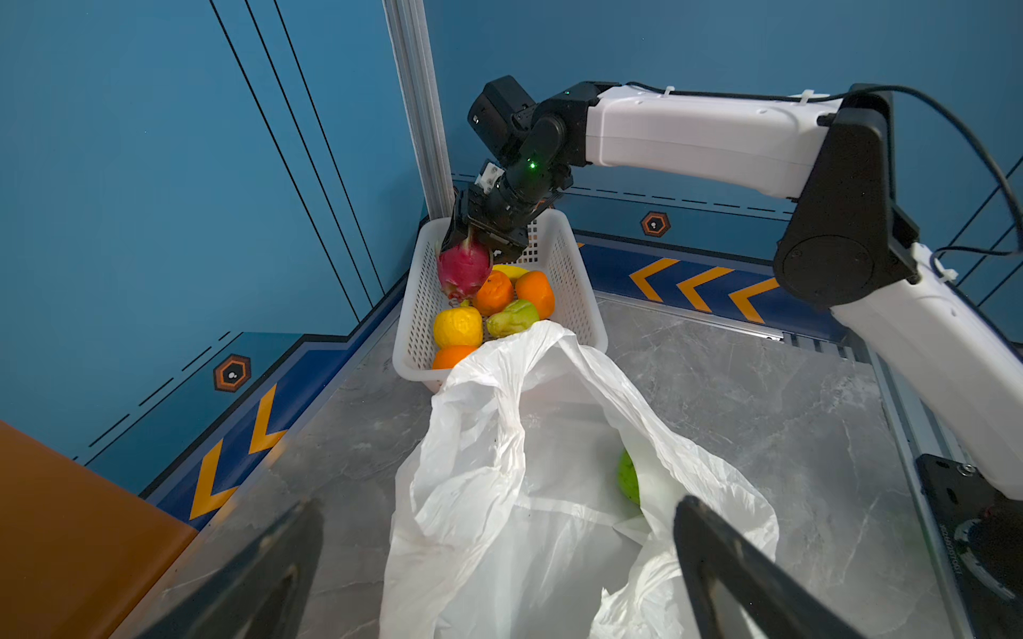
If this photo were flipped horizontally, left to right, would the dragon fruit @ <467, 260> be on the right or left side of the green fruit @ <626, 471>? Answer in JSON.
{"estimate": "right"}
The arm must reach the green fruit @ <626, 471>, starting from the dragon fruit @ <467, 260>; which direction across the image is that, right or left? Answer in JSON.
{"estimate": "right"}
